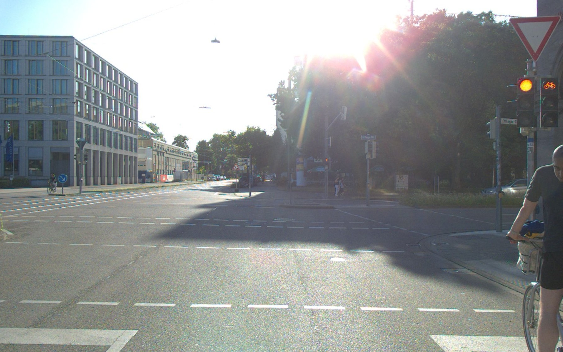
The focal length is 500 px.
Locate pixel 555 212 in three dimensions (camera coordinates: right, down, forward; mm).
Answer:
(2006, 252, 3671)

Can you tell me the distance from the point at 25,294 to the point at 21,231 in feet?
25.5

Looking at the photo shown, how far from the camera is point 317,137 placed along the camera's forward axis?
50556mm

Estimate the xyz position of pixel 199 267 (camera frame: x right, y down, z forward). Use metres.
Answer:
(-1.45, 1.54, 8.92)

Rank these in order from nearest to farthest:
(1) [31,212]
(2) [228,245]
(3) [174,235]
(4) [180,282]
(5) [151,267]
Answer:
(4) [180,282], (5) [151,267], (2) [228,245], (3) [174,235], (1) [31,212]

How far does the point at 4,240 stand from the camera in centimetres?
1148

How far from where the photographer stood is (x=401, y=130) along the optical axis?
42.4m

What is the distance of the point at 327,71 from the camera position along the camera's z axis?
49.8 meters

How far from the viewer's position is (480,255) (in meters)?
10.3

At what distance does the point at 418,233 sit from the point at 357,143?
29585mm

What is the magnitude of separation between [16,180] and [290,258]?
73689mm

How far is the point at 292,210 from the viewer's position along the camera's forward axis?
74.4 feet

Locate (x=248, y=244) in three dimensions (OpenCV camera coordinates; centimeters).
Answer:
(-78, 153, 1192)

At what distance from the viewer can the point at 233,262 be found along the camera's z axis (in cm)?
929

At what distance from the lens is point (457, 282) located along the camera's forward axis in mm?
7941

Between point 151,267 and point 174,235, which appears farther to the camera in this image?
point 174,235

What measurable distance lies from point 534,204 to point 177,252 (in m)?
7.83

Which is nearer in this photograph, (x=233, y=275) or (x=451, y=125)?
(x=233, y=275)

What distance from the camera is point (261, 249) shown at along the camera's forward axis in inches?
445

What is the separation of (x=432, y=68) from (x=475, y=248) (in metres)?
36.6

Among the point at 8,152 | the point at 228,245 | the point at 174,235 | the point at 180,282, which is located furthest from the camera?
the point at 8,152

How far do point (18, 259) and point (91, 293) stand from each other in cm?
336

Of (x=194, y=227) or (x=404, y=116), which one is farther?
(x=404, y=116)
